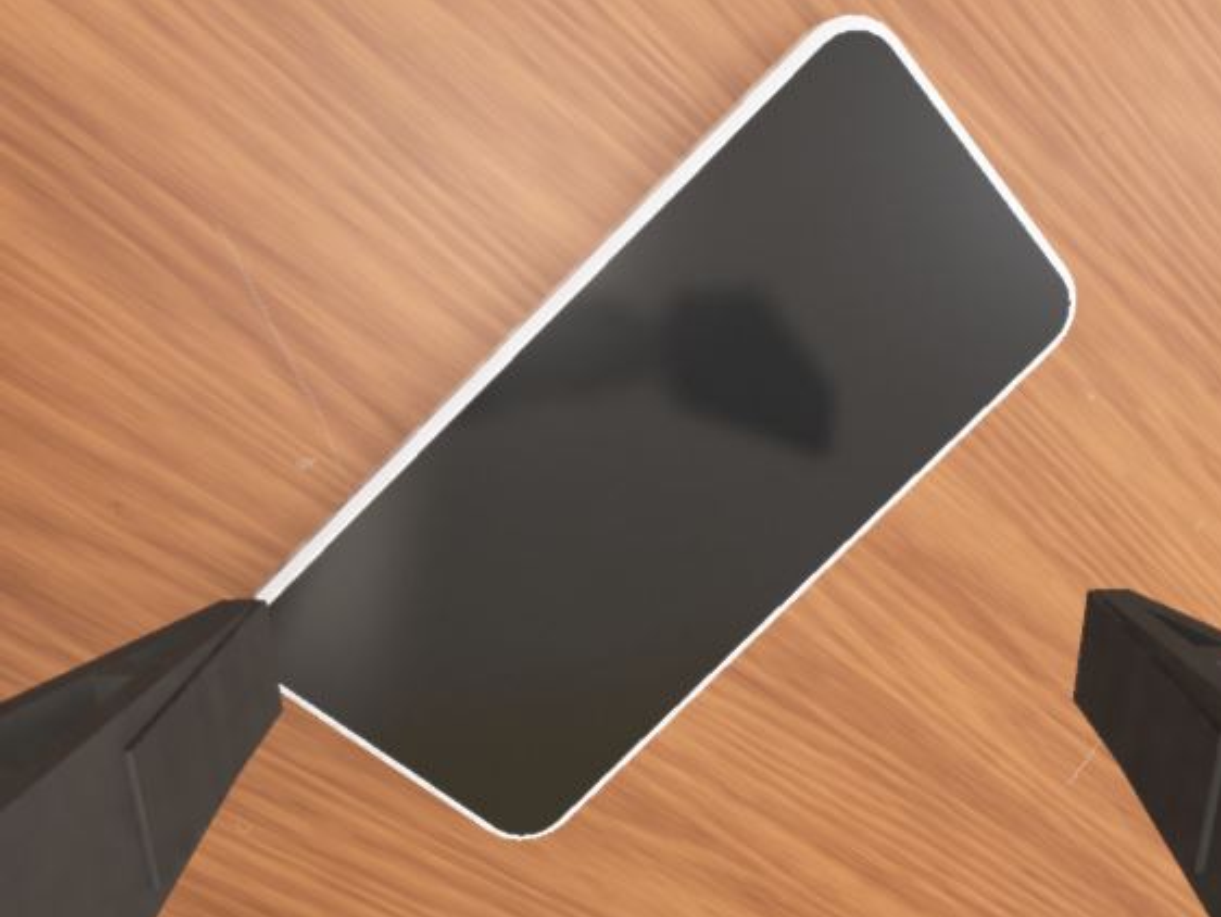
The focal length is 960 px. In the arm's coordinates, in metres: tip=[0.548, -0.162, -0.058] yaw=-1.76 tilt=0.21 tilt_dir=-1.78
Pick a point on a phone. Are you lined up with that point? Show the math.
Phone: at (672, 440)
Spot straight below the gripper: (629, 529)
Gap right in the picture: about 0.007 m
Gap up in the picture: about 0.016 m
Picture right, in the arm's axes = (cos(yaw), sin(yaw)) = (cos(-1.76), sin(-1.76)) = (-0.188, -0.982)
Picture up, in the arm's axes = (-sin(yaw), cos(yaw)) = (0.982, -0.188)
Move = gap right * picture right + gap up * picture up = 0.007 * (-0.188, -0.982) + 0.016 * (0.982, -0.188) = (0.014, -0.010) m
Goal = tip + move = (0.548, -0.162) + (0.014, -0.010) = (0.562, -0.172) m
Length of the move = sqrt(0.014^2 + (-0.010)^2) = 0.017 m
Lined up (within 0.02 m)? 0.017 < 0.02, so yes
